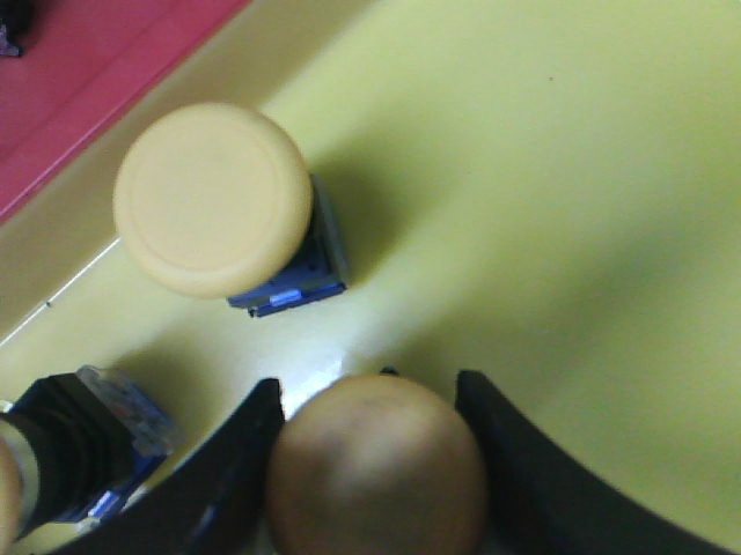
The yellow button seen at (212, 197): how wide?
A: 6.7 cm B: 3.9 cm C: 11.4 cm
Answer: B
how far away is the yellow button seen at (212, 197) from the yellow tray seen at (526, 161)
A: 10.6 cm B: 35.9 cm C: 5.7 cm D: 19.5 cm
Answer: A
